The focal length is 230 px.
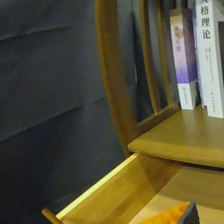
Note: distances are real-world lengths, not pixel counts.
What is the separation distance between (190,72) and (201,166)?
8.73 inches

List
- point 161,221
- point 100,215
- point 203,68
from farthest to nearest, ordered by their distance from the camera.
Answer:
point 203,68 → point 100,215 → point 161,221

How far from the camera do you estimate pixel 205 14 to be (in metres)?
0.339

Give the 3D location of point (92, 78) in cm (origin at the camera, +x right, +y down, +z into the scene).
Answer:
(-8.9, -14.7, 95.3)

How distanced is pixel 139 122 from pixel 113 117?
0.064m

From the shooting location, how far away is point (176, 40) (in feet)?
1.423

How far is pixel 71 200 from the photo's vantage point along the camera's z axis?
0.978 metres

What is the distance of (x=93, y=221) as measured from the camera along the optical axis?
1.036 feet

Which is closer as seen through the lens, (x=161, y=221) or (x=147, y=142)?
(x=161, y=221)

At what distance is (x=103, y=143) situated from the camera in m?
1.005

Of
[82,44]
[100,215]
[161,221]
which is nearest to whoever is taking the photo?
[161,221]

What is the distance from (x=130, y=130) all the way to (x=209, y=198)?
0.184 metres

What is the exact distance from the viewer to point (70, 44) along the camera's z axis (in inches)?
35.61

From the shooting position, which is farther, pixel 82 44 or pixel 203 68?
pixel 82 44

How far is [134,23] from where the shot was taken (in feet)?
3.248

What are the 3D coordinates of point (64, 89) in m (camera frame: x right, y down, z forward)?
(-0.199, -0.094, 0.916)

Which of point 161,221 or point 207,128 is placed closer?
point 161,221

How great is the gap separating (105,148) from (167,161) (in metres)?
0.602

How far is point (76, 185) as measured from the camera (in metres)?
0.981

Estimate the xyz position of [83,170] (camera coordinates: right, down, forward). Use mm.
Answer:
(-146, 273, 985)

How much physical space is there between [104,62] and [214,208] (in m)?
0.306

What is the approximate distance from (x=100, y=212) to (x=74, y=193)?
28.11 inches

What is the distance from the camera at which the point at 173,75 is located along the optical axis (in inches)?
18.10
